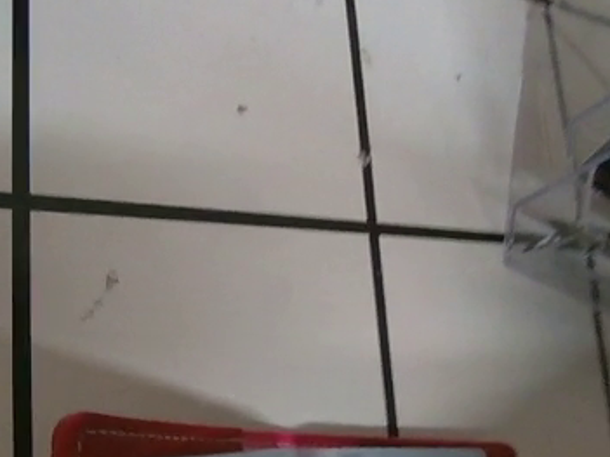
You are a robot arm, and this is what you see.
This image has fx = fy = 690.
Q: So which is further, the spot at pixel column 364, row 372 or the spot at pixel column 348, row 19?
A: spot at pixel column 348, row 19
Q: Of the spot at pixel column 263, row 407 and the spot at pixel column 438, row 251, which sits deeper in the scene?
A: spot at pixel column 438, row 251
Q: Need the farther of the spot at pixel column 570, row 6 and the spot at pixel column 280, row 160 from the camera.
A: spot at pixel column 570, row 6
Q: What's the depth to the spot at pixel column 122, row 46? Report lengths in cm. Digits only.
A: 17.8
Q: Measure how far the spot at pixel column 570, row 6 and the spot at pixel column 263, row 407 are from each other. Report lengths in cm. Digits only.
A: 21.7
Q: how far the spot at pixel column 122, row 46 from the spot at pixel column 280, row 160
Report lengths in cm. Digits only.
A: 5.1
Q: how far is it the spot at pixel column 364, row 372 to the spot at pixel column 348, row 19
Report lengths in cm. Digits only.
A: 11.0
